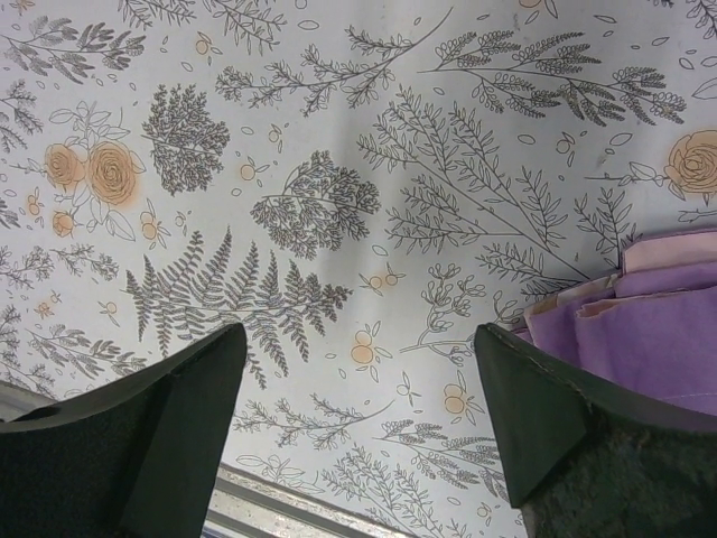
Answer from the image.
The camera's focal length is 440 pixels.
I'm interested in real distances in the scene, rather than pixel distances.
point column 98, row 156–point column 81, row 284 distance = 0.090 m
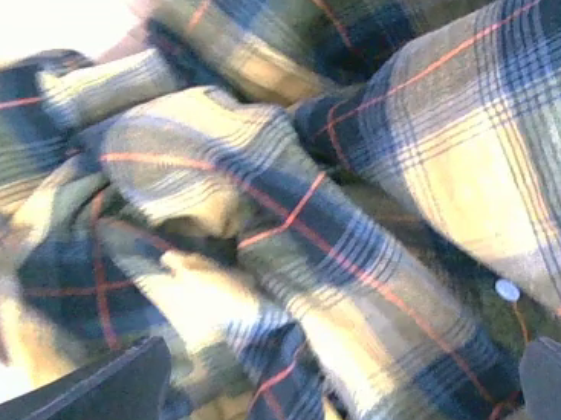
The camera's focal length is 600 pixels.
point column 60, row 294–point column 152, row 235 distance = 0.050 m
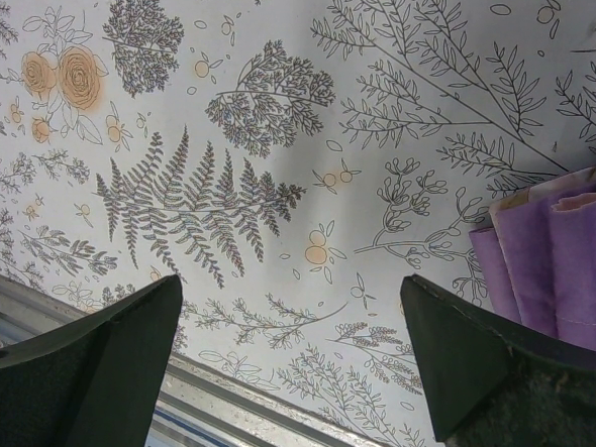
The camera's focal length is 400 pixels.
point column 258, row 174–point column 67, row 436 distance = 0.166 m
